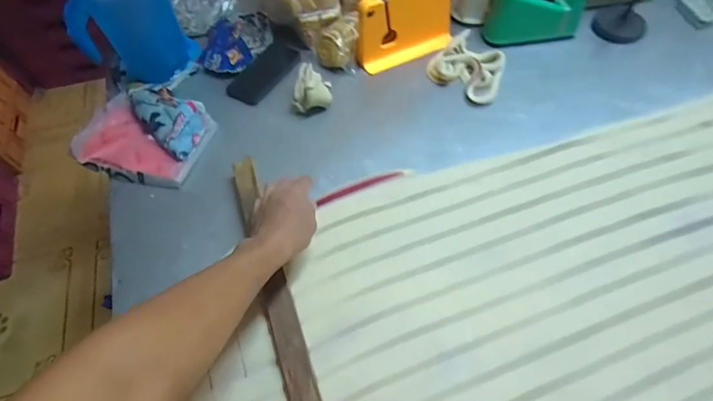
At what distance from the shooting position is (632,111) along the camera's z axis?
2.394ft

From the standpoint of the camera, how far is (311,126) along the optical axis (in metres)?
0.752

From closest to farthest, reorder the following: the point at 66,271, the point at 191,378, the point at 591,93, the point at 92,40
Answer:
the point at 191,378 < the point at 92,40 < the point at 591,93 < the point at 66,271

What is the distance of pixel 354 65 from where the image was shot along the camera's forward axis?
2.678ft

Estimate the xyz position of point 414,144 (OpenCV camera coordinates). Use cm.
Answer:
(10.9, -10.4, 72.7)

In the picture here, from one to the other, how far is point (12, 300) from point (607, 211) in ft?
5.849

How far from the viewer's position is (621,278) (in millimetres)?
555

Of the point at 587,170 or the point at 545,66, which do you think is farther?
the point at 545,66

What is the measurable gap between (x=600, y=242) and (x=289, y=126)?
22.05 inches

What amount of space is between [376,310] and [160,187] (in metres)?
0.420

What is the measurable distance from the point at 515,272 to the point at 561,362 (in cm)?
12.5

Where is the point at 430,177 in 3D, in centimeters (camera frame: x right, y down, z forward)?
(12.7, -3.9, 66.4)

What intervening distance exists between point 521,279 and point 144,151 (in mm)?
648

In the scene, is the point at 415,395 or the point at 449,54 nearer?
the point at 415,395

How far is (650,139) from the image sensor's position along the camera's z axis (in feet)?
2.259

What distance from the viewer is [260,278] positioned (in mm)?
426

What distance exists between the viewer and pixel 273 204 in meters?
0.499

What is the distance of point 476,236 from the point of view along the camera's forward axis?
0.595m

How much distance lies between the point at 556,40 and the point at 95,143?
37.01 inches

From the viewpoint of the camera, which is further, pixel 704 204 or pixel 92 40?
pixel 92 40

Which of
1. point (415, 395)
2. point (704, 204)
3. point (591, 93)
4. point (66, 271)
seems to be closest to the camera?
point (415, 395)

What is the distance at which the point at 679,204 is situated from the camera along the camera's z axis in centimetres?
61.6

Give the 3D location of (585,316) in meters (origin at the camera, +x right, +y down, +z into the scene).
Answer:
(0.310, 0.157, 0.528)
